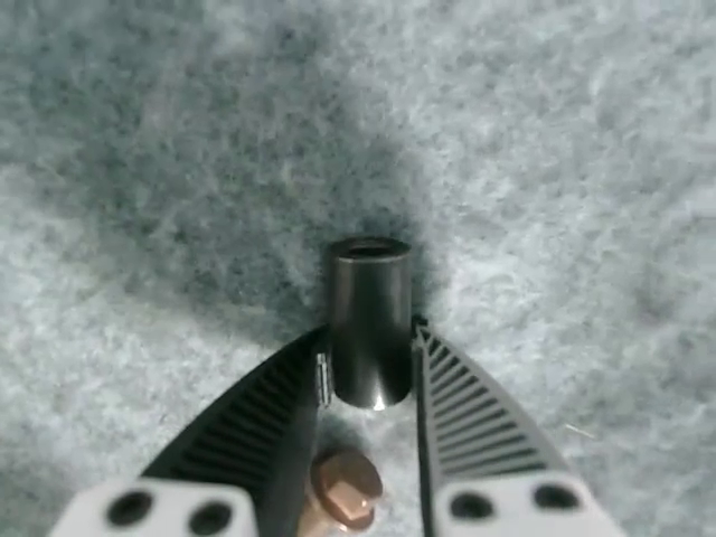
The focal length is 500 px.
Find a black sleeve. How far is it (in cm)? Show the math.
Location: (369, 303)
Opposite edges: (368, 236), (368, 408)
Apparent span = 408 - 236 = 172 px
Real span ≈ 3.7 cm
Depth = focal length × real span / apparent span = 500 × 3.7 / 172 = 10.8 cm
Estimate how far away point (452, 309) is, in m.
0.12
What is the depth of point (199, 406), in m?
0.12
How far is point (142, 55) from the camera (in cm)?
10.1
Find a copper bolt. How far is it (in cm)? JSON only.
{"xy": [344, 492], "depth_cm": 11.9}
